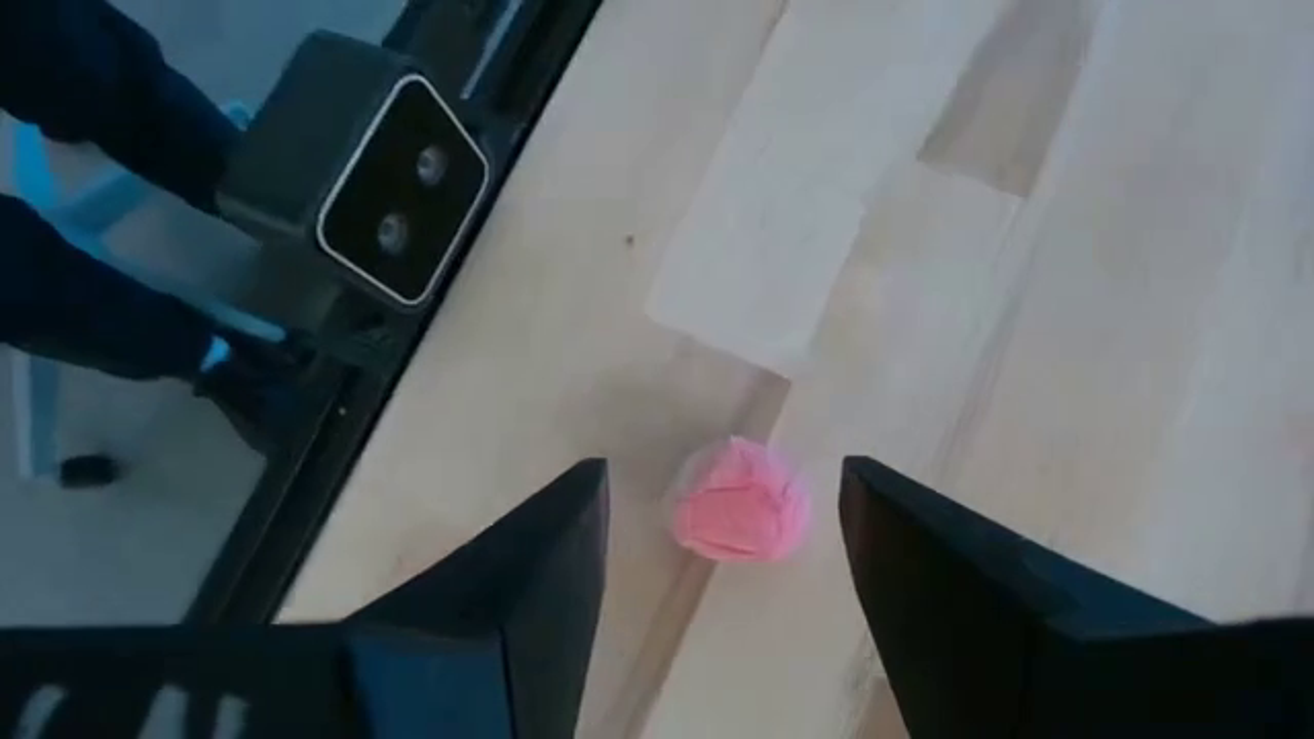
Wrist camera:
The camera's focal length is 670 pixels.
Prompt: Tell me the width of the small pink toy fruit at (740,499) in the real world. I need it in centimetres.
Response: 3.0

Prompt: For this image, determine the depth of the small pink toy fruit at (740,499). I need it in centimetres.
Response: 14.5

